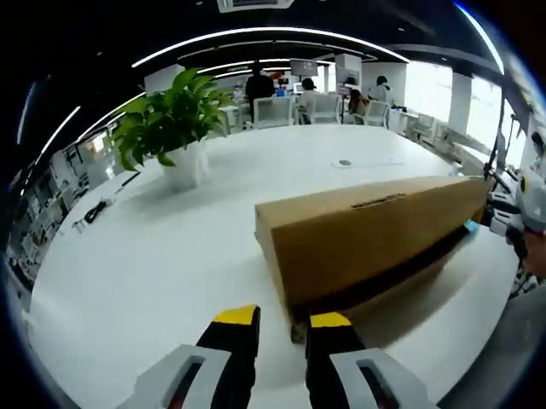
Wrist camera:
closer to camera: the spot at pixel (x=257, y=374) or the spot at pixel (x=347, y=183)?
The spot at pixel (x=257, y=374).
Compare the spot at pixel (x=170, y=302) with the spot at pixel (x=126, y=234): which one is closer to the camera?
The spot at pixel (x=170, y=302).
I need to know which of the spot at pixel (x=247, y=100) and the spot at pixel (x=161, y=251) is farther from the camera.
The spot at pixel (x=247, y=100).
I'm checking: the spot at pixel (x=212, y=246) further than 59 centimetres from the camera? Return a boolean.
False
